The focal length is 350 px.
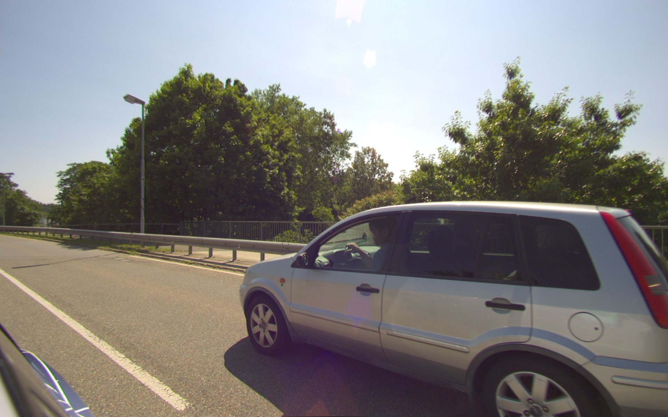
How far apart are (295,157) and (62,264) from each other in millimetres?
17418

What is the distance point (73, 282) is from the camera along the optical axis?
7817 millimetres

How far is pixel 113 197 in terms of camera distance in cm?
2795

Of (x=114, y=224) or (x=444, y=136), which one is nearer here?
(x=444, y=136)

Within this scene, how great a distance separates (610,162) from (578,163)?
76 centimetres

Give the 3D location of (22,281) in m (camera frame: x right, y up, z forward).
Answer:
(-7.12, -1.68, 8.07)

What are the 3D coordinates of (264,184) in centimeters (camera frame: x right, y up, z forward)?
(-398, 141, 2156)

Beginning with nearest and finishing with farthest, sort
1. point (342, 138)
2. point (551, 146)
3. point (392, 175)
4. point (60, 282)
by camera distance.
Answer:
point (60, 282)
point (551, 146)
point (342, 138)
point (392, 175)

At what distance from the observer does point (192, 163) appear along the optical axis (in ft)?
66.4

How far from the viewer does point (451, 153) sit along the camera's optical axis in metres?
12.9

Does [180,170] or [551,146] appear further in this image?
[180,170]

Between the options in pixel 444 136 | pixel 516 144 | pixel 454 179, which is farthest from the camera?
pixel 454 179

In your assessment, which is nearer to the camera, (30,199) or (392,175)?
(392,175)

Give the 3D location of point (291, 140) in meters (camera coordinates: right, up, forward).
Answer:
(-2.86, 4.94, 26.38)

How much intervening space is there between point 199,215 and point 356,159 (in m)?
30.8

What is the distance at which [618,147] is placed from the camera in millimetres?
11808

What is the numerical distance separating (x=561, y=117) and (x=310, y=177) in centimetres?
3030

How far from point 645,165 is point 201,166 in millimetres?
20335

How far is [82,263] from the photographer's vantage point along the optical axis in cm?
1120

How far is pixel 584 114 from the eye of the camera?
13046 mm

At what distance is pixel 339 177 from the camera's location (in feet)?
135

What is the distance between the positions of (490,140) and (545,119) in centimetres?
194

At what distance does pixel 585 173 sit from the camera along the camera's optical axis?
35.1ft
